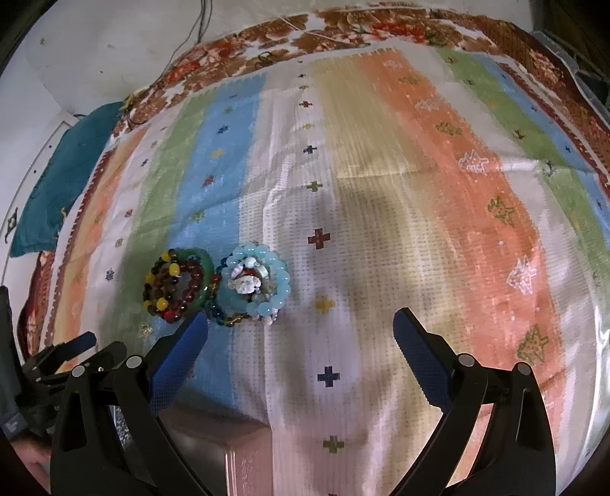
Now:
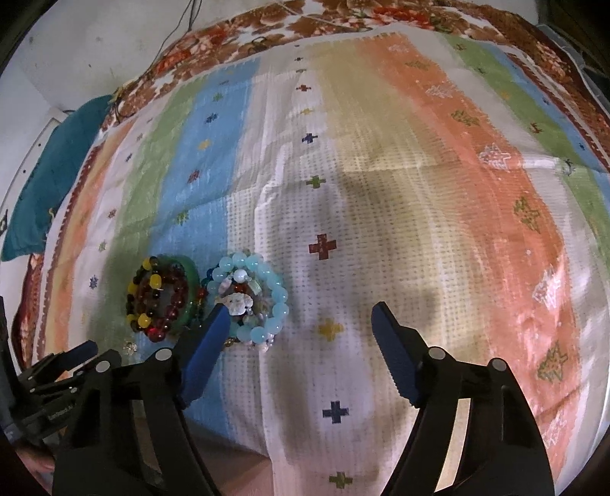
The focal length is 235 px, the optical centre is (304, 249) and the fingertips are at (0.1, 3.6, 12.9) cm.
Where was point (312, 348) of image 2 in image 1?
[309, 321]
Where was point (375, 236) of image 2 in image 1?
[362, 230]
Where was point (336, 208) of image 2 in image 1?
[330, 207]
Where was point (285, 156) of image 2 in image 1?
[289, 165]
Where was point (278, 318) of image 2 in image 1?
[281, 296]
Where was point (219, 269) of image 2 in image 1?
[232, 257]
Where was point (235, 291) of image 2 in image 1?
[246, 274]
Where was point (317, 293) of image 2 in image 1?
[314, 276]
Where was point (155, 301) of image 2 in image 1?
[173, 286]
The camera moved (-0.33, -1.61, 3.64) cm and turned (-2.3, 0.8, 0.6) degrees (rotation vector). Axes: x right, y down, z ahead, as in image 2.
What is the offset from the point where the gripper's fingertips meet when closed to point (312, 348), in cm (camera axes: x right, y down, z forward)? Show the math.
Match in image 1: (309, 321)
Lens distortion: too large to triangulate
Depth by eye ≈ 14.5 cm
Right of the camera ≈ 0.5 cm
Down from the camera ≈ 6.5 cm
Offset = (right, down, depth) - fingertips = (0.5, 6.5, 14.5) - (0.1, 3.6, 12.9) = (0.4, 2.9, 1.6) cm
If I closed now, would that point be between the fingertips? no
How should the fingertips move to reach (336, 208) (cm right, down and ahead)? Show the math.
Match in image 1: (330, 207)
Lens distortion: small
Corrected for the turn = (330, 207) rotated by (2.3, -0.8, -0.6) degrees = (326, 197)
Disparity in y = 197 - 208 = -11 px
Pixels from centre = 197 - 249 = -52 px
Depth = (focal length × move down - pixels from centre × move ahead) / disparity = (235 × (-1.61) - (-52) × 3.64) / (-11) = (-378.35 - (-189.28)) / (-11) = -189.07 / (-11) = 17.2 cm
Right of the camera = (x - centre x) × depth / focal length = (336 - 304) × 17.2 / 235 = 2.3 cm
Down from the camera = (y - centre y) × depth / focal length = (208 - 249) × 17.2 / 235 = -3.0 cm
Offset = (right, down, depth) - fingertips = (2.3, -3.0, 17.2) - (0.1, 3.6, 12.9) = (2.2, -6.6, 4.3) cm
If I closed now, would that point be between the fingertips? no
